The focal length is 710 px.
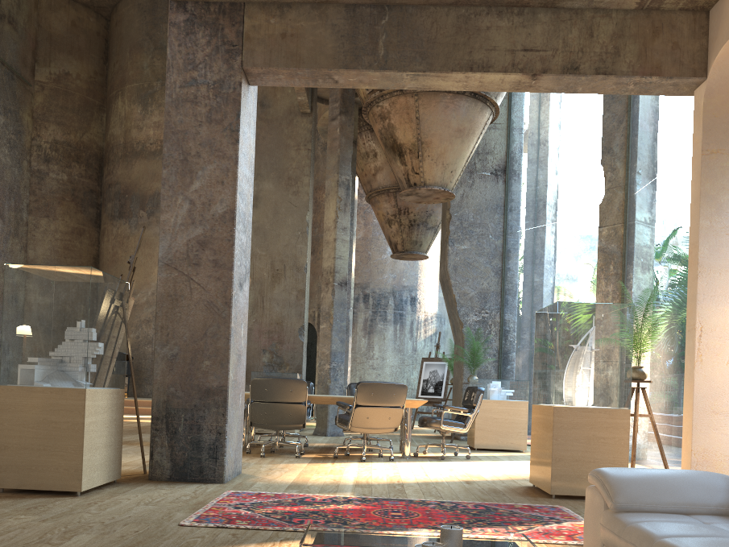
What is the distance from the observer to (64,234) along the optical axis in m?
20.4

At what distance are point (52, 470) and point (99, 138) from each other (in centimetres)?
1884

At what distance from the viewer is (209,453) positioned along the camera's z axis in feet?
17.9

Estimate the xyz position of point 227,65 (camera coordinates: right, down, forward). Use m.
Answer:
(-1.10, -1.64, 5.95)

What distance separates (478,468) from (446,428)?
0.94 m

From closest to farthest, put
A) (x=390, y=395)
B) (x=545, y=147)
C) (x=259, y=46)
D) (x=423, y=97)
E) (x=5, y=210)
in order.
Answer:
(x=259, y=46) < (x=390, y=395) < (x=423, y=97) < (x=5, y=210) < (x=545, y=147)

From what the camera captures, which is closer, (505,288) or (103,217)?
(103,217)

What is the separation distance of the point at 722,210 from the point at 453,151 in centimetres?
494

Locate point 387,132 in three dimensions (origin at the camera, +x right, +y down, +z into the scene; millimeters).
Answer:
(326, -1967, 10460)

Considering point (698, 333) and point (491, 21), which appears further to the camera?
point (491, 21)

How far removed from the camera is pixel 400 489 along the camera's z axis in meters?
5.52

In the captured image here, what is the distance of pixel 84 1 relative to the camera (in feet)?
70.3

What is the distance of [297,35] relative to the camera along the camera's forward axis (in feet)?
19.6

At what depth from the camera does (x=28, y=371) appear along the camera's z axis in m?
26.2

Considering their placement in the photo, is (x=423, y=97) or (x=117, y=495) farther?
(x=423, y=97)

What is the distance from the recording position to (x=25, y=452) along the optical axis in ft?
15.0

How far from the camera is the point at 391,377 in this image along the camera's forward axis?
1889 centimetres

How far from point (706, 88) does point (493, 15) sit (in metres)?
1.76

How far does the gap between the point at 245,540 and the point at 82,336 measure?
26464 millimetres

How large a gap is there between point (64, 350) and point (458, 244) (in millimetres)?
20110

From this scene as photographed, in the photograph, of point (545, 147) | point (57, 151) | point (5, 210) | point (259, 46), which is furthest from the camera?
point (545, 147)

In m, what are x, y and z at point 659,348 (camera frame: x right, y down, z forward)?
(11.40, 2.91, 27.55)

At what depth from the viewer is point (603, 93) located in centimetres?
619
